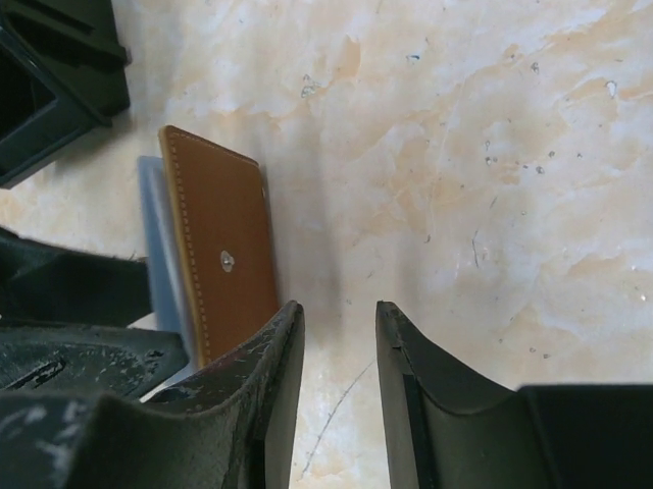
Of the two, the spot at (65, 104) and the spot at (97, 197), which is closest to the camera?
The spot at (65, 104).

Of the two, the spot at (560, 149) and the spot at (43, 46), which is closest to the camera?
The spot at (560, 149).

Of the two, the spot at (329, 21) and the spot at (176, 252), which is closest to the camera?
The spot at (176, 252).

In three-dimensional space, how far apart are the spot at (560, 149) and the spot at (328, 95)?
~4.5 inches.

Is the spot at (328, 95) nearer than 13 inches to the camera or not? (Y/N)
Y.

